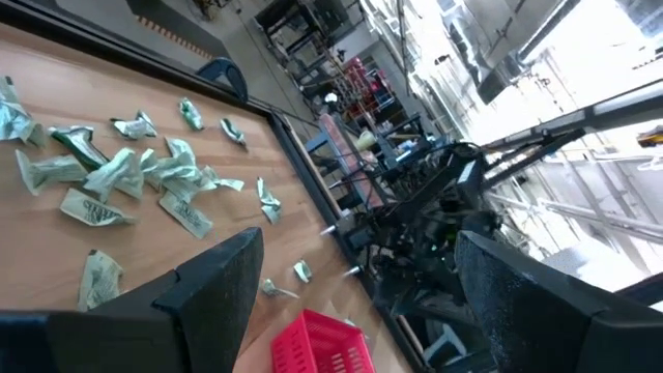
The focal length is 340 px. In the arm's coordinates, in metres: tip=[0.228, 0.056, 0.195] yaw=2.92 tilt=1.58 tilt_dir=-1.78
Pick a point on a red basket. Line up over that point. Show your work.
Red basket: pixel (325, 337)
Going straight down, the gripper lands: below the image
Gap right in the image: about 0.211 m
Gap up in the image: about 0.251 m
Image right, in the arm's axes = (cos(yaw), sin(yaw)) = (cos(2.92), sin(2.92)) = (-0.976, 0.220)
Image up, in the arm's axes = (-sin(yaw), cos(yaw)) = (-0.220, -0.976)
Move = gap right * image right + gap up * image up = 0.211 * (-0.976, 0.220) + 0.251 * (-0.220, -0.976) = (-0.261, -0.199) m
Goal = tip + move = (0.228, 0.056) + (-0.261, -0.199) = (-0.033, -0.143) m
Distance to move = sqrt((-0.261)^2 + (-0.199)^2) = 0.328 m
Lined up already (within 0.02 m)? 0.328 >= 0.02, so no
